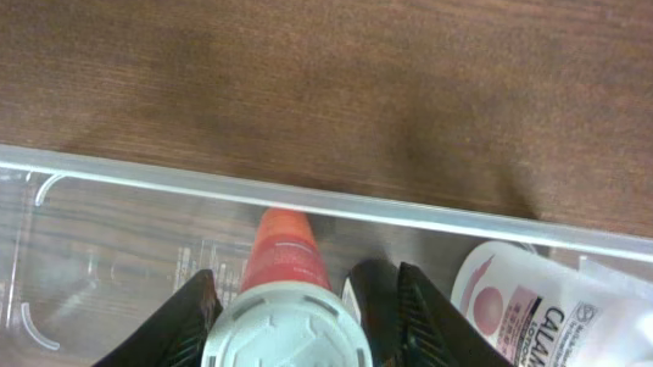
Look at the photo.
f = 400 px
1. Is the gripper going to be short of the container at (x=56, y=239) even after moving 0.18 meters in the direction it points? Return a boolean.
false
2. How far back from the lens is the white cap at (x=286, y=326) (meters)? Roughly is fine.
about 0.07 meters
3. How should I move, left or right, to get my gripper in line with the container at (x=56, y=239)?
left
